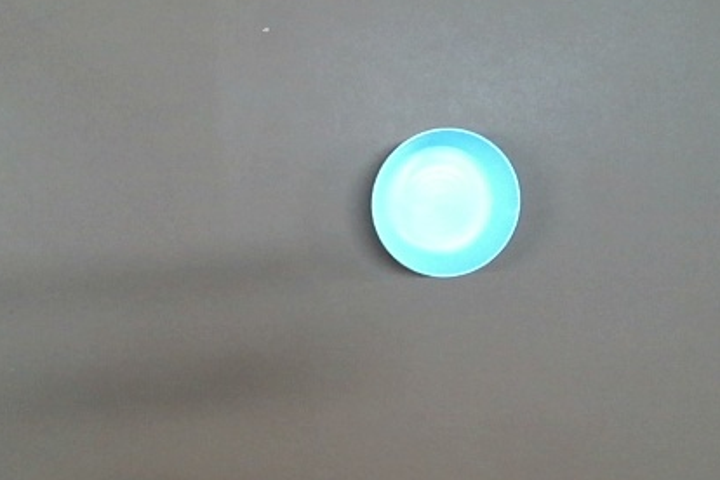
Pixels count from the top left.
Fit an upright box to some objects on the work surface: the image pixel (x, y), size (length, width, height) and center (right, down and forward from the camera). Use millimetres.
1. light blue bowl: [446, 204]; [119, 119, 21]; [72, -30, 578] mm

